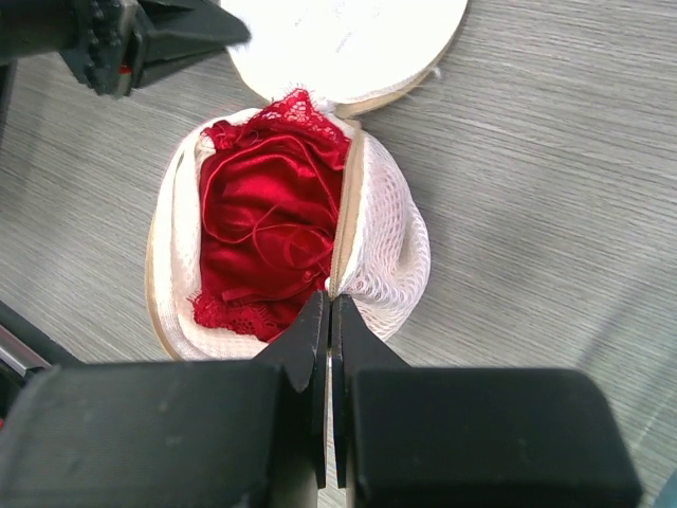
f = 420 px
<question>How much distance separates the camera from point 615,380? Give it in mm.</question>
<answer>211 millimetres.</answer>
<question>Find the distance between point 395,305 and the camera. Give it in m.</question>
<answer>0.179 metres.</answer>
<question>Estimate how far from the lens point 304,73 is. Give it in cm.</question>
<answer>27.4 centimetres.</answer>
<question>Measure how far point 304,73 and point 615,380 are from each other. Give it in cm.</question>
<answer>25.6 centimetres.</answer>
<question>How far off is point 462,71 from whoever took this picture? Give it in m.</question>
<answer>0.242 metres.</answer>
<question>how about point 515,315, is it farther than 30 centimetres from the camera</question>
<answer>No.</answer>
